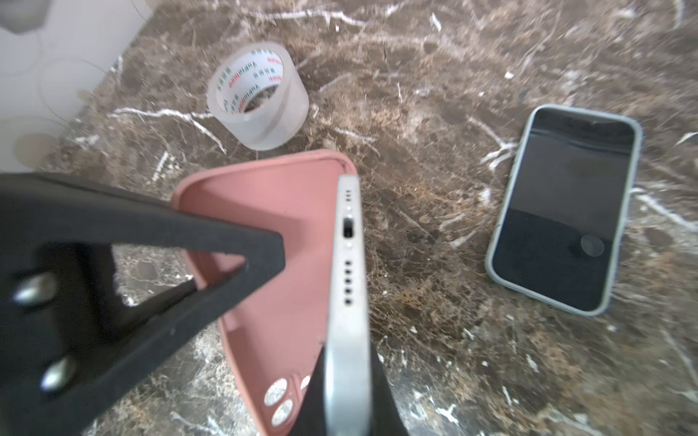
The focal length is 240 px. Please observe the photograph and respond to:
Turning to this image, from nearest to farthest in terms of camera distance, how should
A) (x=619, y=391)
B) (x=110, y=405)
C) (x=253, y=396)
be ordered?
(x=110, y=405) → (x=253, y=396) → (x=619, y=391)

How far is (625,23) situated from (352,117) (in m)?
0.264

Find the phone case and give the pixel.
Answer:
(287, 233)

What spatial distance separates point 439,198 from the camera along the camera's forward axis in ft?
0.710

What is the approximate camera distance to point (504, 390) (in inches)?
6.62

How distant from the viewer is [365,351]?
0.056 m

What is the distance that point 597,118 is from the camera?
0.642 ft

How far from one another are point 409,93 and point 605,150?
0.550ft

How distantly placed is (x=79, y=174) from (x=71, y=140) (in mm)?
73

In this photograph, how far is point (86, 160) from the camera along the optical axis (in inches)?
13.55

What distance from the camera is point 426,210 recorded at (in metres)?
0.216

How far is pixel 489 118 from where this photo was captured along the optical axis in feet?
0.748

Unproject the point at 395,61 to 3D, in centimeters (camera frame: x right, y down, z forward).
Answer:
(5.3, -16.2, 27.2)

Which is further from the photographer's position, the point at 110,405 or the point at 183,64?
the point at 183,64

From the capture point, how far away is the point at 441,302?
0.631 feet

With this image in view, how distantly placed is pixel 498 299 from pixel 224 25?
1.565 ft

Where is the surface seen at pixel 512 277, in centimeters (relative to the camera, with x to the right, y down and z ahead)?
(12.0, 4.1, 17.9)

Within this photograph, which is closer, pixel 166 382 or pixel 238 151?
pixel 166 382
